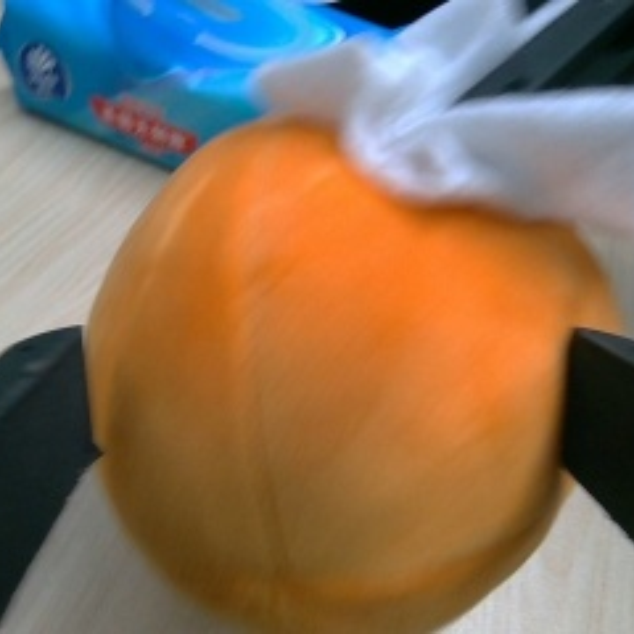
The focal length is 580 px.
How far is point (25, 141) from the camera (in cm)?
29.9
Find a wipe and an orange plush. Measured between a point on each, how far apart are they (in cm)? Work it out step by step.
Wipe: at (574, 154), depth ≈ 9.2 cm
Orange plush: at (331, 323), depth ≈ 8.6 cm
Difference across the image ≈ 4.8 cm
Depth difference = 9.2 − 8.6 = 0.6 cm
Distance = √(difference across the image² + depth difference²) = √(4.8² + 0.6²) = 4.8 cm
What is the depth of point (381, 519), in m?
0.088
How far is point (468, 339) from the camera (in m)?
0.091
